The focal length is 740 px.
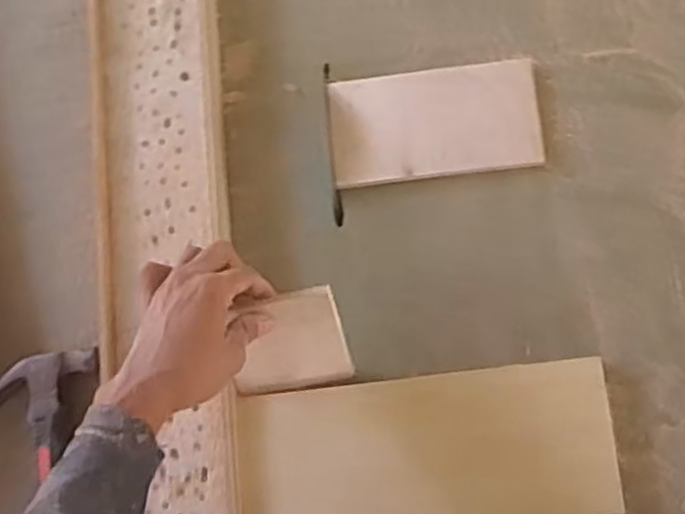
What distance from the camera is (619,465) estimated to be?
1.907 feet

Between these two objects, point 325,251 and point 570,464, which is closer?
point 570,464

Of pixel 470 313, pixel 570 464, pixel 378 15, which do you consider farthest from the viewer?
pixel 378 15

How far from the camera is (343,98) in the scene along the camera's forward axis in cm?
68.2

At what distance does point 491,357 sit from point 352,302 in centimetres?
13.3

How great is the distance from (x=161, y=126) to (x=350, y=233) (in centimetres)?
19.9

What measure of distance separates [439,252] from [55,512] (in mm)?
369

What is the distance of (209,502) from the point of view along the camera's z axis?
2.020 feet

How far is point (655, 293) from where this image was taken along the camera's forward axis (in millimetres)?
621

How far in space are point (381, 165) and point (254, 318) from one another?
19.0cm

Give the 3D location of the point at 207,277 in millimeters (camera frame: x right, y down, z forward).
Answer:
(-92, 16, 525)

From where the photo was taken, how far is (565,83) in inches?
26.73

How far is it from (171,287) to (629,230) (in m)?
0.39

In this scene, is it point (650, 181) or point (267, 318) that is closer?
point (267, 318)

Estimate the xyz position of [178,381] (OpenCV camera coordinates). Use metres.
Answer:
(-0.108, 0.086, 0.502)

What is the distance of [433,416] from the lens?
60.5 centimetres

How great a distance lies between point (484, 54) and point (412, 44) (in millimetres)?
67

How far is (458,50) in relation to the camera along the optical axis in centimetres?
69.6

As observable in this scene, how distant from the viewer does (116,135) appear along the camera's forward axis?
2.291 feet

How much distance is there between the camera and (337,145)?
67.7cm

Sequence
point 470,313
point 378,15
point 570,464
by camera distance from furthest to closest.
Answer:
1. point 378,15
2. point 470,313
3. point 570,464

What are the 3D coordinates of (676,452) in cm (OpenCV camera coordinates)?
(28.3, 16.5, 58.7)
